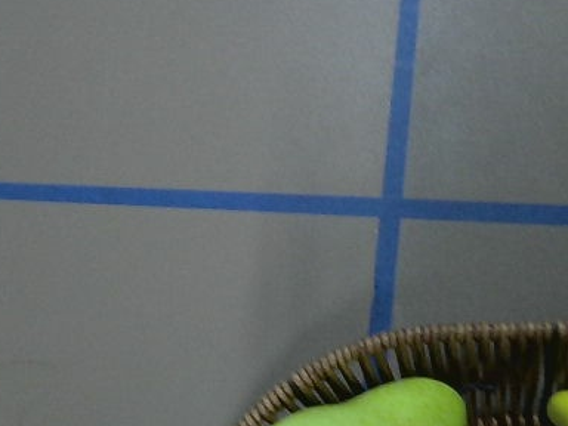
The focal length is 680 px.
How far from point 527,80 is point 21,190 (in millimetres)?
270

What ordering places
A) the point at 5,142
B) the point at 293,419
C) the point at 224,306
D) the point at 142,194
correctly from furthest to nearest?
the point at 5,142, the point at 142,194, the point at 224,306, the point at 293,419

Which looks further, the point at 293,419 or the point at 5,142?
the point at 5,142

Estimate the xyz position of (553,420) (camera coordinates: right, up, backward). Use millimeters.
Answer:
(105, -81, -264)

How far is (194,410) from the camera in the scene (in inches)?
12.56

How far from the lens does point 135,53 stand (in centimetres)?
38.3

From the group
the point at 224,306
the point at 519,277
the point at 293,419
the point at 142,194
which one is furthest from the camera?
the point at 142,194

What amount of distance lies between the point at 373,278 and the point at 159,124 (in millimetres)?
142

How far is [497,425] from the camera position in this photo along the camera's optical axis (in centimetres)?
28.5

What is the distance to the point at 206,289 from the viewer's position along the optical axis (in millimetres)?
335

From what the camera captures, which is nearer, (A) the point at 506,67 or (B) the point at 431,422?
(B) the point at 431,422

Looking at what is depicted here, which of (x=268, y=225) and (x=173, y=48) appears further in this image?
(x=173, y=48)

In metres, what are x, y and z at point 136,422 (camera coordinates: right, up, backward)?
(-0.070, -0.099, -0.323)

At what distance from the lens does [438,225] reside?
0.323 metres

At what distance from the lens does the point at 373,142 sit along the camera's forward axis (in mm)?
341

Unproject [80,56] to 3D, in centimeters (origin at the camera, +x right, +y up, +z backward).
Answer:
(-11.5, 8.9, -38.9)

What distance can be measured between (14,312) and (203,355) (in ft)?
0.344

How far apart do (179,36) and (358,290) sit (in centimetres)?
17.4

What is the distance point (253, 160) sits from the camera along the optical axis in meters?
0.351

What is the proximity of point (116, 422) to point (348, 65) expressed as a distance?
0.212 metres

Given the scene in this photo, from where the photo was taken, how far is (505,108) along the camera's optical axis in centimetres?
33.3

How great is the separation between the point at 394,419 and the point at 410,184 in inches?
4.97

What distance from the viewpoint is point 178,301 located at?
13.24 inches
